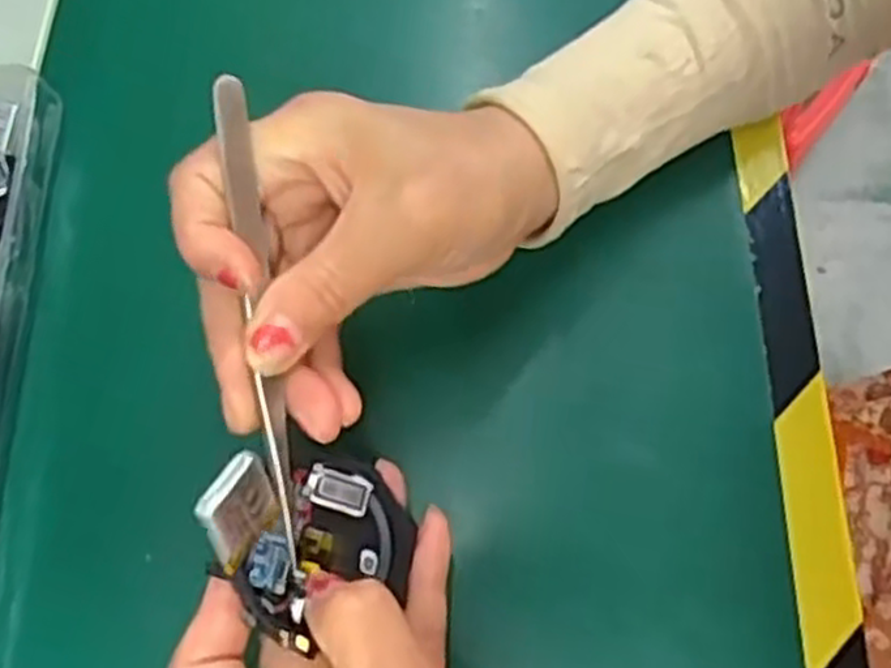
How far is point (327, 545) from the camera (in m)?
0.234
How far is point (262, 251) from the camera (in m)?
0.244
